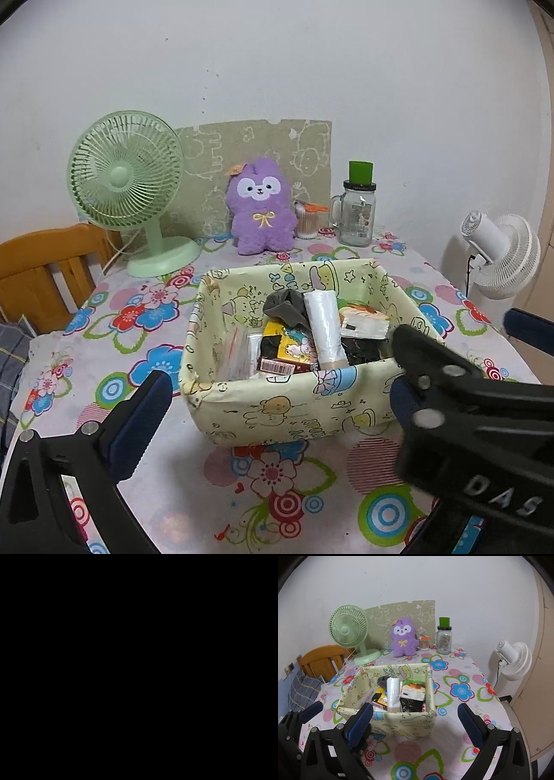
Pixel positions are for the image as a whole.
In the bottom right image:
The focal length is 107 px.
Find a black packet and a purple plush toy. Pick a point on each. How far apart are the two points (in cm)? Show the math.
Black packet: pixel (410, 704), depth ≈ 22.5 cm
Purple plush toy: pixel (403, 637), depth ≈ 50.2 cm
Difference in the image plane ≈ 25.3 cm
Depth difference = 50.2 - 22.5 = 27.7 cm
Straight-line distance = √(difference in the image plane² + depth difference²) = √(25.3² + 27.7²) = 37.5 cm
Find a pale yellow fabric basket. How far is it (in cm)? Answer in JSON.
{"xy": [402, 721], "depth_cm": 16.1}
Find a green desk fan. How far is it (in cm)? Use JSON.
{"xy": [350, 630], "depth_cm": 37.1}
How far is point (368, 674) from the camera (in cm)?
29.2
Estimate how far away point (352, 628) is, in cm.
37.1
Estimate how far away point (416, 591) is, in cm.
45.7
